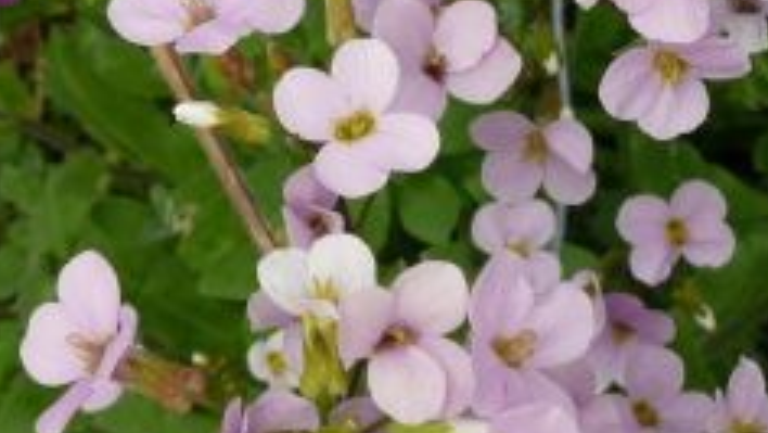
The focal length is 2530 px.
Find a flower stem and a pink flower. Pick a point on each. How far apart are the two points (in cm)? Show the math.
Flower stem: at (216, 154), depth ≈ 26.2 cm
Pink flower: at (203, 4), depth ≈ 25.1 cm
Gap across the image ≈ 1.5 cm
Depth gap = 26.2 − 25.1 = 1.1 cm
Total distance = √(gap across the image² + depth gap²) = √(1.5² + 1.1²) = 1.9 cm
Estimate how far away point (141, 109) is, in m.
0.32
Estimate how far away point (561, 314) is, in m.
0.23
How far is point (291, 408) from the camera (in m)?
0.23
